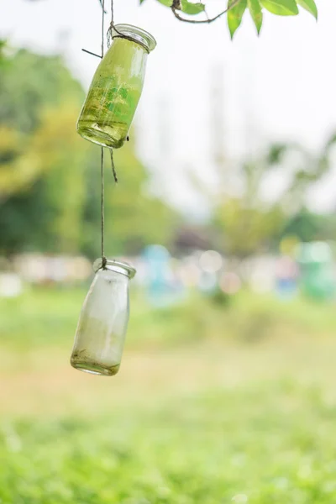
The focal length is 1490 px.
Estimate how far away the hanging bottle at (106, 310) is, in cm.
143.0
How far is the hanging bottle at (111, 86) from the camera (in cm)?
136.5
